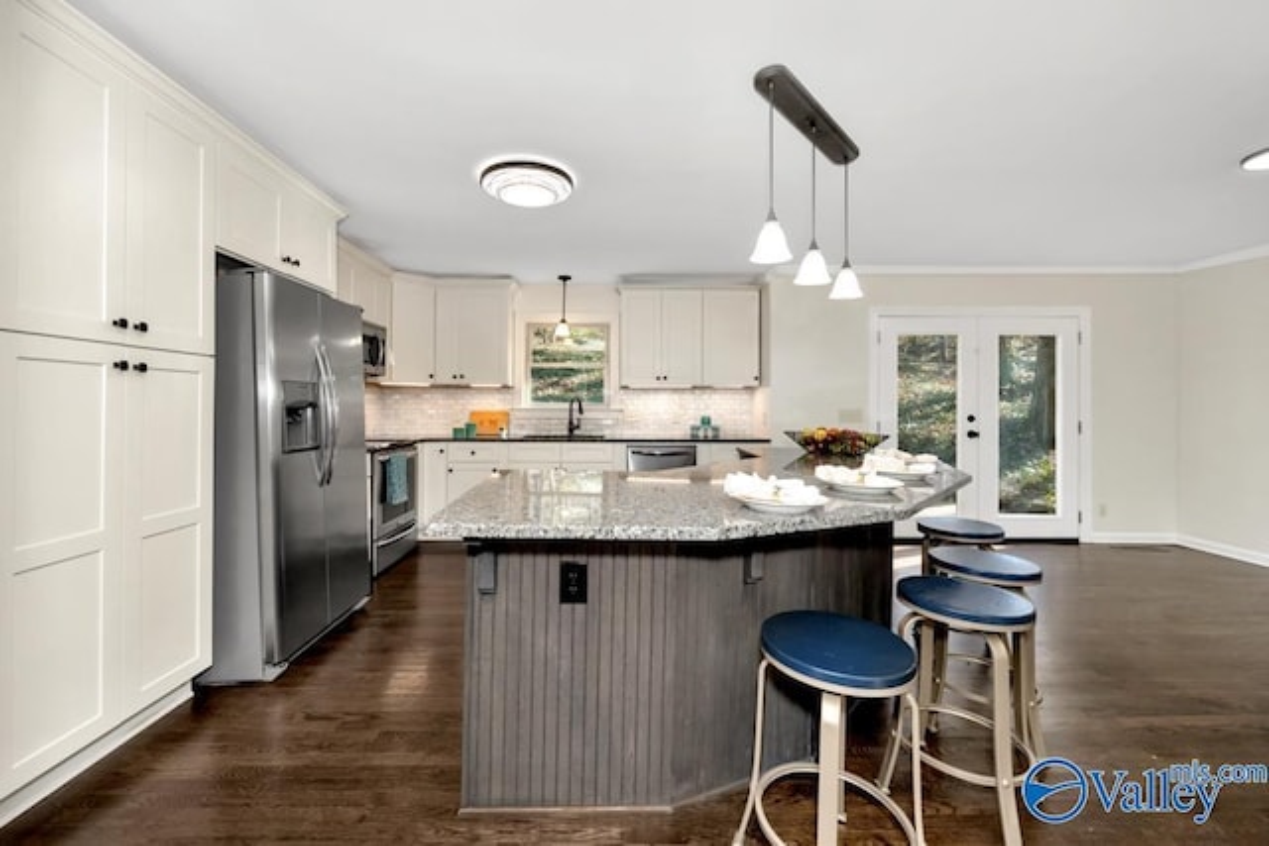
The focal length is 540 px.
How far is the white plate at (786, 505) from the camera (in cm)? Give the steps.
Opposite edges: (741, 504), (825, 506)
True span: about 23.0 cm
Span in the image = sqrt((825 - 741)^2 + (506 - 504)^2) = 84 px
Depth = focal length * true span / span in the image = 540 * 23.0 / 84 = 147.9 cm
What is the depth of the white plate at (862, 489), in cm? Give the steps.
Opposite edges: (824, 488), (903, 487)
True span: about 26.5 cm
Span in the image = sqrt((903 - 824)^2 + (488 - 487)^2) = 79 px
Depth = focal length * true span / span in the image = 540 * 26.5 / 79 = 181.1 cm
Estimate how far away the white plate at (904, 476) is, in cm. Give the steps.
Opposite edges: (876, 473), (928, 476)
True span: about 20.6 cm
Span in the image = sqrt((928 - 876)^2 + (476 - 473)^2) = 52 px
Depth = focal length * true span / span in the image = 540 * 20.6 / 52 = 213.9 cm
